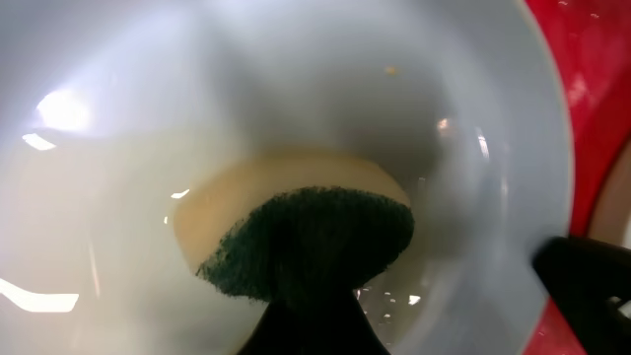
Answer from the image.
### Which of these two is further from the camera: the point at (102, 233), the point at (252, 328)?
The point at (252, 328)

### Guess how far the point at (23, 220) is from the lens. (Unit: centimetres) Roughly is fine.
~7 cm

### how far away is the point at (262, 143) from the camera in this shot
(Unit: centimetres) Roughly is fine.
~9 cm

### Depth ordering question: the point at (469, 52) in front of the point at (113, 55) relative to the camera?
No

